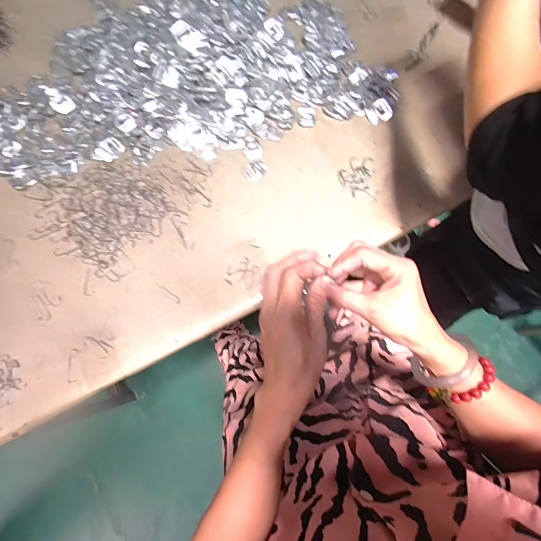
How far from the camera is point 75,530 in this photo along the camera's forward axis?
1.04m

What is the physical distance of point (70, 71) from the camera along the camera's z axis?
562 mm

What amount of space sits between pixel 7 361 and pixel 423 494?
1.696ft

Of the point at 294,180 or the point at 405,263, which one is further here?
the point at 294,180

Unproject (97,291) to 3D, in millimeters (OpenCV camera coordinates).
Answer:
(-248, 30, 463)

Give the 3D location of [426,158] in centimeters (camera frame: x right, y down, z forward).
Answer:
(25.7, -18.4, 53.2)

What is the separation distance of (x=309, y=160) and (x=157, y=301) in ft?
1.06

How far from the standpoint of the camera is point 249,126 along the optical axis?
0.54m

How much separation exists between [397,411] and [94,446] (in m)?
1.10

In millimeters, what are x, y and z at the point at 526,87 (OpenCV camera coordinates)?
(222, -159, 279)

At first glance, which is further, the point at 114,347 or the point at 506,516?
the point at 114,347

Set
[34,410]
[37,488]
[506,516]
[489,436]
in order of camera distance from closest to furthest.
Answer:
[506,516] < [489,436] < [34,410] < [37,488]

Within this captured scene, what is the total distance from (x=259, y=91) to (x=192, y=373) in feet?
2.94

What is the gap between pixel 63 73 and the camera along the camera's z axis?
0.56 meters

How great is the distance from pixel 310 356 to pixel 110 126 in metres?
0.49

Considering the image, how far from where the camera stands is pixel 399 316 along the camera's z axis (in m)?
0.29

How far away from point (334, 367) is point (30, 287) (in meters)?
0.49

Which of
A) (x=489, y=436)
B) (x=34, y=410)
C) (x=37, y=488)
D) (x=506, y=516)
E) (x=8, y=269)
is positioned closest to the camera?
(x=506, y=516)

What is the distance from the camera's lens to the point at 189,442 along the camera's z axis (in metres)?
1.05

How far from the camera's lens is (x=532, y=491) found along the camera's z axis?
0.826 ft

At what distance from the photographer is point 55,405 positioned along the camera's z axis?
41.9cm

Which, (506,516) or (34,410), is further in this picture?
(34,410)

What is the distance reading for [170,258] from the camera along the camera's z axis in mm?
477
